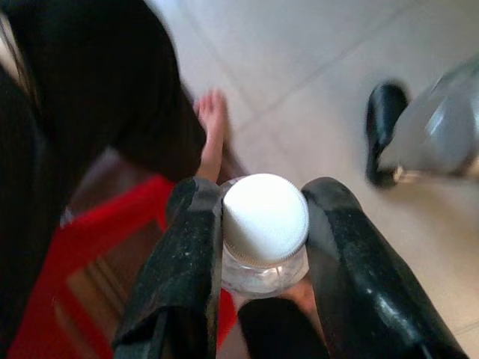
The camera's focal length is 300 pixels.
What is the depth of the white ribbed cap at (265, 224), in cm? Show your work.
Real size ≈ 2.9 cm
Edge pixels: (265, 173), (265, 266)
Size in the image = 266 - 173 = 93 px
Depth = focal length · real size / size in the image = 300 · 2.9 / 93 = 9.4 cm
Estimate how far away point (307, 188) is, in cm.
9.2
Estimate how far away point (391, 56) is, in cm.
57.5
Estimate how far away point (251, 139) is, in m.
0.649
